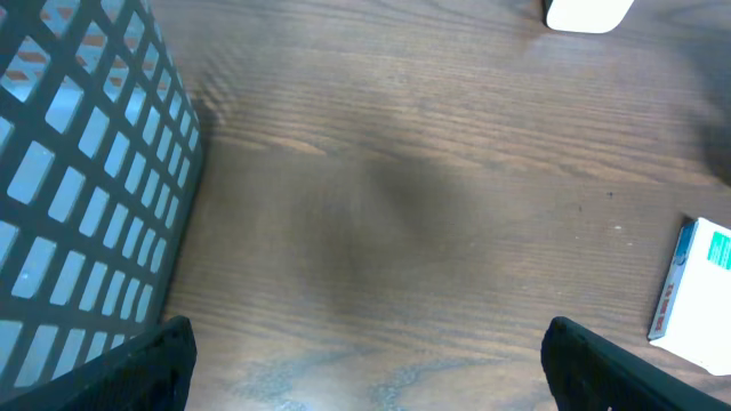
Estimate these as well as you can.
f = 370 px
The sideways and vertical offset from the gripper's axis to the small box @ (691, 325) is 10.5 inches right and 5.9 inches down.
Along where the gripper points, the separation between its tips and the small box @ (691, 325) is 6.2 inches.
